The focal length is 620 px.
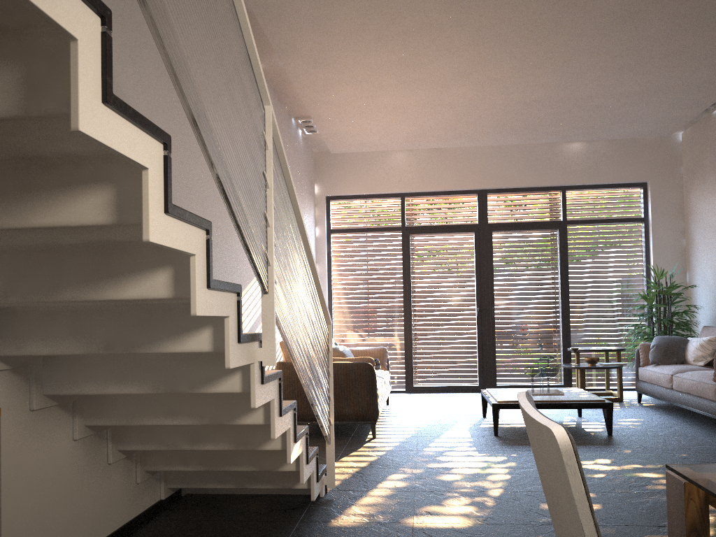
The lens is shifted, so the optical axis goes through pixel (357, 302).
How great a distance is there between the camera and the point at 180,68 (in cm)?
151

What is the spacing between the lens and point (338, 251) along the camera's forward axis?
918 centimetres

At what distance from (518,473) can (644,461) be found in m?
1.00

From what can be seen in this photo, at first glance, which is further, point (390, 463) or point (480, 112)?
point (480, 112)

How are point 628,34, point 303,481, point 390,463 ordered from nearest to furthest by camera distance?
1. point 303,481
2. point 390,463
3. point 628,34

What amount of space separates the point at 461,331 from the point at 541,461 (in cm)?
815

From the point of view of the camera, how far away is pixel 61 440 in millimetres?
2596

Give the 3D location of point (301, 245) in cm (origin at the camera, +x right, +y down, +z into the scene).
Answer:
(-27, -27, 298)

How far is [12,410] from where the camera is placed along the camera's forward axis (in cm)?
229

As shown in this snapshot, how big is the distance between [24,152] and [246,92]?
2.70 ft

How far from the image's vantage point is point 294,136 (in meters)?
7.63

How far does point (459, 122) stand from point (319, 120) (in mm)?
1687

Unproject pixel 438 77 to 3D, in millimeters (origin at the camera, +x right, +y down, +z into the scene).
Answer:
(784, -2201, 6066)

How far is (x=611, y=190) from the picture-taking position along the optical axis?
8.80 metres

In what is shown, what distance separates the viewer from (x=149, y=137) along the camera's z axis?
1.45 metres

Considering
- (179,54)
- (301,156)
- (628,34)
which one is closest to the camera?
(179,54)

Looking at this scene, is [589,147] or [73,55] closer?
[73,55]

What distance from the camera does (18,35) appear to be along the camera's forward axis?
4.00 feet

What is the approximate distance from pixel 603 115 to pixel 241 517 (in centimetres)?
629

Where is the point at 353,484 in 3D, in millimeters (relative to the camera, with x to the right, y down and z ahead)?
(-29, 1178, 4015)

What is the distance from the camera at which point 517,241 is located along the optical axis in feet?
29.3

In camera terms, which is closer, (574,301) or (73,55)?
(73,55)

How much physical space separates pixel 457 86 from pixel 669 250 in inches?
167
